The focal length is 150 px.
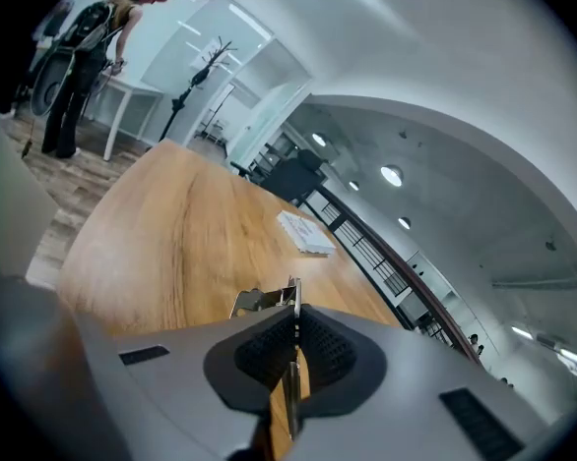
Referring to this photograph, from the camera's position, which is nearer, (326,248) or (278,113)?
(326,248)

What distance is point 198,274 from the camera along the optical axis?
0.639 feet

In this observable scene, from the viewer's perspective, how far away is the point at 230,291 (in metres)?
0.21

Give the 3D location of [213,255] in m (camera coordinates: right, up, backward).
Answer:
(-0.128, -0.041, -0.242)

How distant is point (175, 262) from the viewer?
0.18 meters

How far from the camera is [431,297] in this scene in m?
0.60

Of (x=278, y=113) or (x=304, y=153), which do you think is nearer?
(x=304, y=153)

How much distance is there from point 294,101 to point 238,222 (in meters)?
3.02

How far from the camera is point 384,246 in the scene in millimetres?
881

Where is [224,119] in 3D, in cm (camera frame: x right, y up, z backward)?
(-259.0, 434.4, -492.2)

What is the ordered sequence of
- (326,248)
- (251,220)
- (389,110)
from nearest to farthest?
(251,220) < (326,248) < (389,110)

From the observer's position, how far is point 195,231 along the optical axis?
0.825 feet

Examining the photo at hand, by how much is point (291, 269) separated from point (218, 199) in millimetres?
272

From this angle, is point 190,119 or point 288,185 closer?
point 288,185

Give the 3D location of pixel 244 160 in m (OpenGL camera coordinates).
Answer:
(-0.873, 1.371, -2.766)

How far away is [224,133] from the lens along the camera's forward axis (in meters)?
5.26

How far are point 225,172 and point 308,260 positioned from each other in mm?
476

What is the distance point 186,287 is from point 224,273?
0.07 metres

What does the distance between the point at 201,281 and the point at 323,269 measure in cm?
38.3

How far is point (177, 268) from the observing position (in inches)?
7.03

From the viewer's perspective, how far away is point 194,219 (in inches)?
10.65

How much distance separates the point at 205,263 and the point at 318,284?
11.46 inches

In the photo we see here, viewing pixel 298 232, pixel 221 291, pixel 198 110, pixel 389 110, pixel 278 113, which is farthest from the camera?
pixel 278 113
